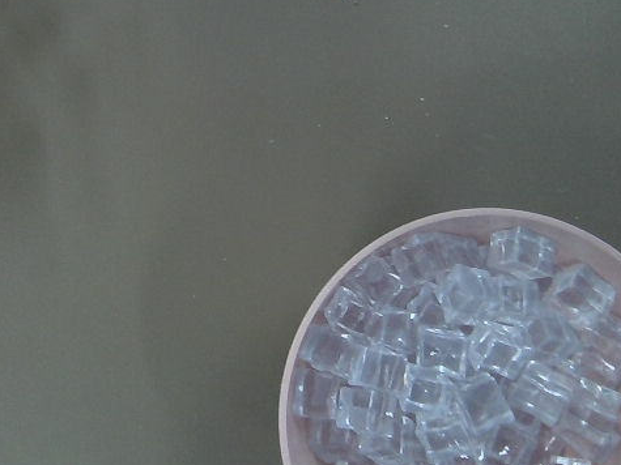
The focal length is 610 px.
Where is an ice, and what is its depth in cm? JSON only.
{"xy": [520, 251], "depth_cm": 30.3}
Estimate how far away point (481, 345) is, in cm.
31.5
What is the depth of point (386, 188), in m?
0.383
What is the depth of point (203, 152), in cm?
38.8
